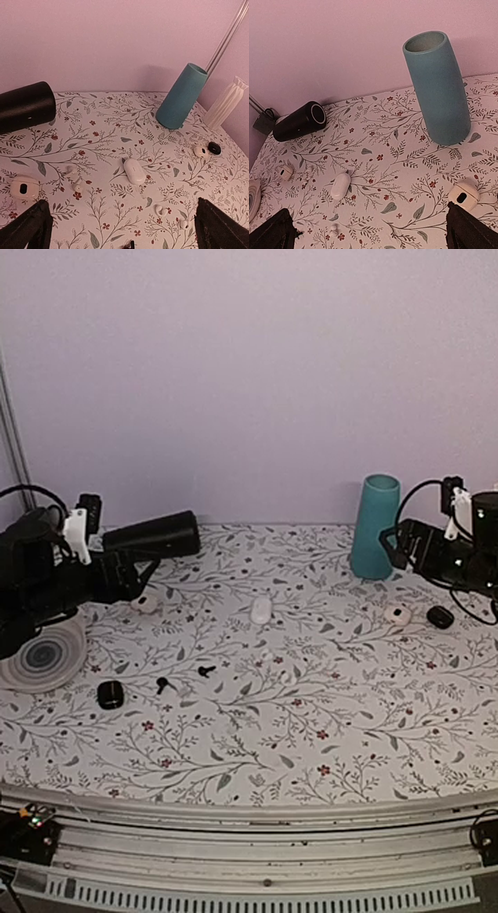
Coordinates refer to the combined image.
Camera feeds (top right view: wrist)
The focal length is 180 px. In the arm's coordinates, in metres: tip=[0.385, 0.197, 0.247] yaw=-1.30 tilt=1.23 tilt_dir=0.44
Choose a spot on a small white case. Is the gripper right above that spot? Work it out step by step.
Small white case: at (464, 194)
Where the gripper would land: (432, 243)
Offset right in the picture ≈ 0.071 m
Offset up in the picture ≈ 0.068 m
Picture right, in the arm's axes = (cos(yaw), sin(yaw)) = (cos(-1.30), sin(-1.30)) = (0.267, -0.964)
Picture up, in the arm's axes = (-sin(yaw), cos(yaw)) = (0.964, 0.267)
Move = offset right × picture right + offset up × picture up = 0.071 × (0.267, -0.964) + 0.068 × (0.964, 0.267) = (0.085, -0.050) m
Target = tip + move = (0.385, 0.197) + (0.085, -0.050) = (0.470, 0.147) m
Length of the move = √(0.085² + (-0.050)²) = 0.099 m
Lined up (within 0.02 m)? 0.099 ≥ 0.02, so no
